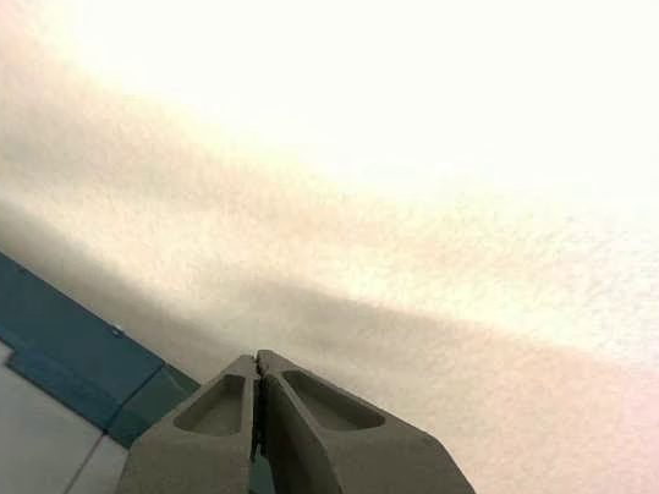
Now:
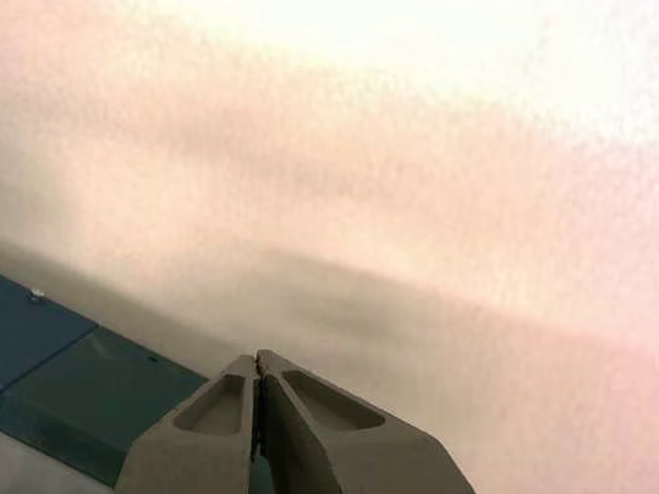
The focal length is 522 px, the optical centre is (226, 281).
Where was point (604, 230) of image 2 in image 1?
[454, 433]
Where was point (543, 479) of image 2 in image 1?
out of view
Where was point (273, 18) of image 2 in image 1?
[173, 271]
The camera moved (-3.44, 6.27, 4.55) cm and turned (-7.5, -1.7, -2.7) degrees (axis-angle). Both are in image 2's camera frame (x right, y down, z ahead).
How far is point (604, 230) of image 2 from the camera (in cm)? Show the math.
In image 1: (454, 433)
Lens distortion: small
Corrected for the turn = (454, 433) rotated by (7.5, 1.7, 2.7) degrees = (460, 373)
Parallax in x = 460 - 604 = -144 px
Pixels from centre = 460 - 226 = 234 px
Depth = (focal length × move right - pixels from centre × move ahead) / parallax = (522 × (-3.44) - 234 × 4.55) / (-144) = (-1795.68 - 1064.7) / (-144) = -2860.38 / (-144) = 19.9 cm
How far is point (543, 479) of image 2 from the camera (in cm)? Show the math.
In image 1: out of view, so can't triangulate
Depth ≈ 20.7 cm
